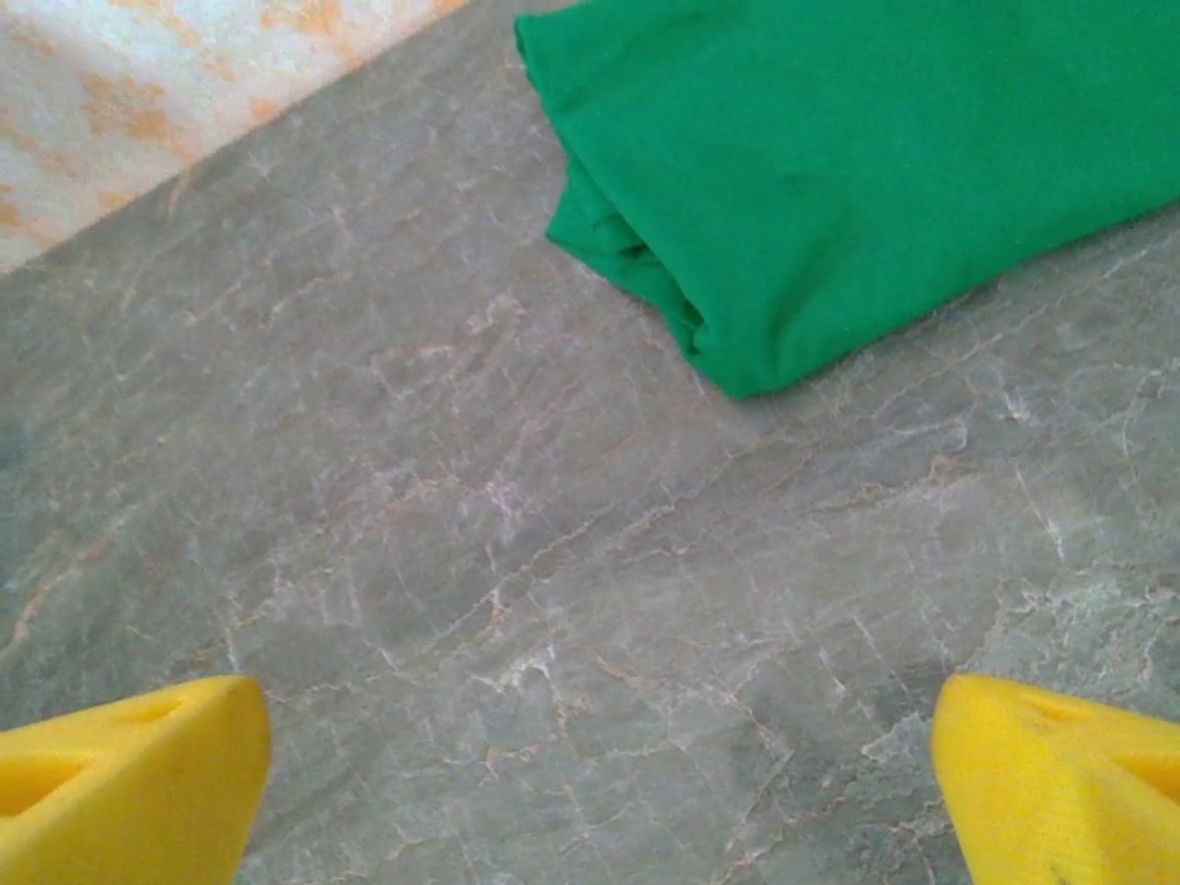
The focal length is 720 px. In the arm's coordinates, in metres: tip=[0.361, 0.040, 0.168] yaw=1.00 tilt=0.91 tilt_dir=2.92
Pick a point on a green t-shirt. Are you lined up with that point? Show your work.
Green t-shirt: pixel (801, 170)
Where the gripper would land, going straight down: (802, 715)
Gap right in the picture ≈ 0.024 m
Gap up in the picture ≈ 0.176 m
Picture right, in the arm's axes = (cos(yaw), sin(yaw)) = (cos(1.00), sin(1.00)) = (0.540, 0.841)
Picture up, in the arm's axes = (-sin(yaw), cos(yaw)) = (-0.841, 0.540)
Move = gap right × picture right + gap up × picture up = 0.024 × (0.540, 0.841) + 0.176 × (-0.841, 0.540) = (-0.135, 0.115) m
New position = tip + move = (0.361, 0.040) + (-0.135, 0.115) = (0.226, 0.155) m
Distance to move = √((-0.135)² + 0.115²) = 0.177 m
Lined up (within 0.02 m)? 0.177 ≥ 0.02, so no
